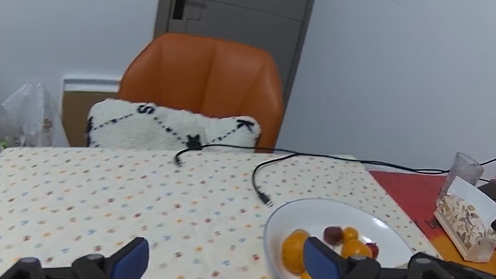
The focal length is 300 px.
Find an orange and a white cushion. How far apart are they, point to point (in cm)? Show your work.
Orange: pixel (294, 242), depth ≈ 30.0 cm
White cushion: pixel (125, 124), depth ≈ 73.4 cm
Gap across the image ≈ 38.7 cm
Depth gap = 73.4 - 30.0 = 43.4 cm
Total distance = sqrt(gap across the image^2 + depth gap^2) = sqrt(38.7^2 + 43.4^2) = 58.1 cm
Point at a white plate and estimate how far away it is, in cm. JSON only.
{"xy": [312, 215], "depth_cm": 37.8}
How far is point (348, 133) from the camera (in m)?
1.309
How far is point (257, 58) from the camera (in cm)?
82.4
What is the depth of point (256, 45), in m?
1.613
